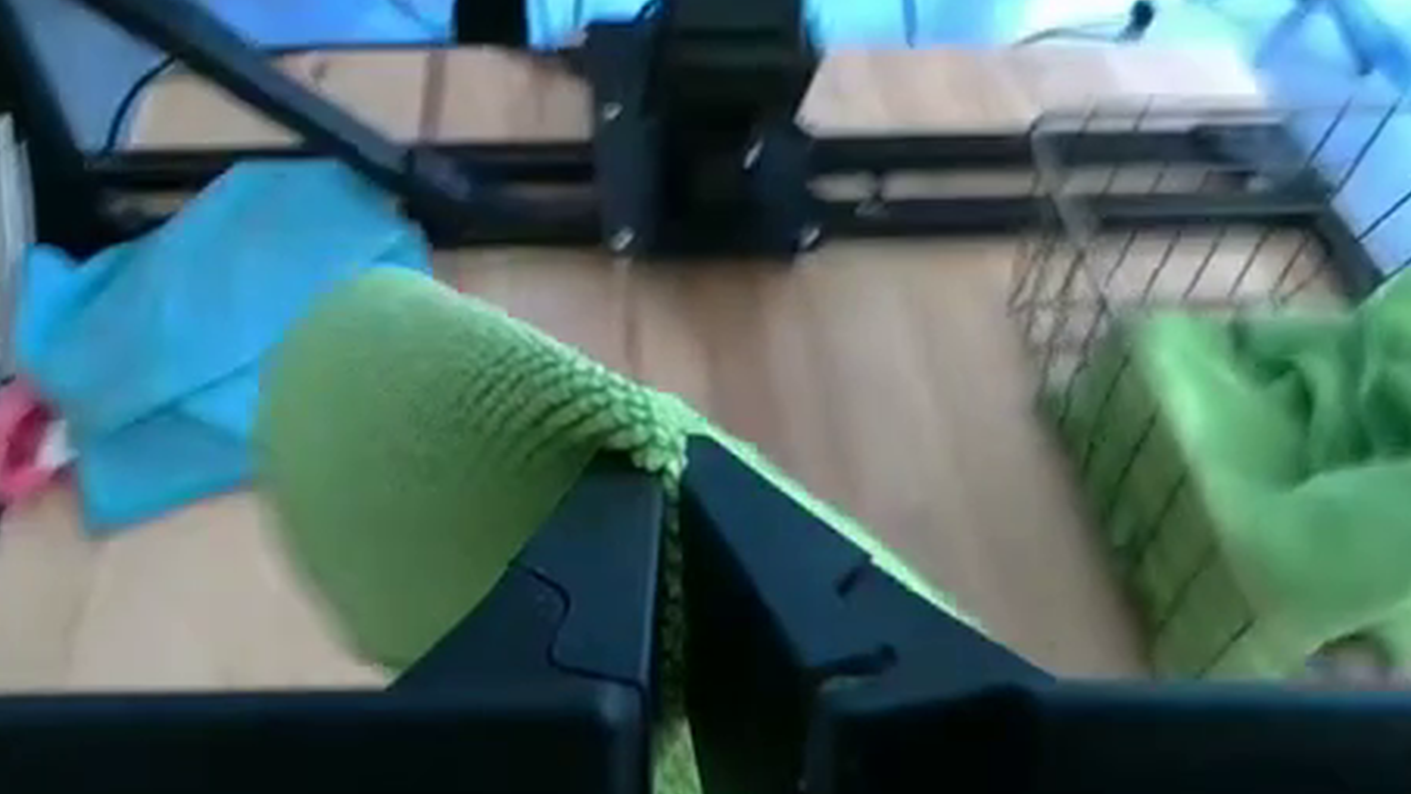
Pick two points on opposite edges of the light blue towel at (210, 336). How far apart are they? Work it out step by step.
Actual size ≈ 19.8 cm
Edge pixels: (50, 402), (425, 248)
Size in the image = √((425 - 50)² + (402 - 248)²) = 405 px
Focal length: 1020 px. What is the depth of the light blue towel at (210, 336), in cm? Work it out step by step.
Depth = focal length · actual size / size in the image = 1020 · 19.8 / 405 = 49.9 cm
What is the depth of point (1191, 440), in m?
0.40
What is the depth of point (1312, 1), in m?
2.26
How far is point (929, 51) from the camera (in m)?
0.71
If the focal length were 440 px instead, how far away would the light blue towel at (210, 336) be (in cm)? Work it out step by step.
Depth = focal length · actual size / size in the image = 440 · 19.8 / 405 = 21.5 cm
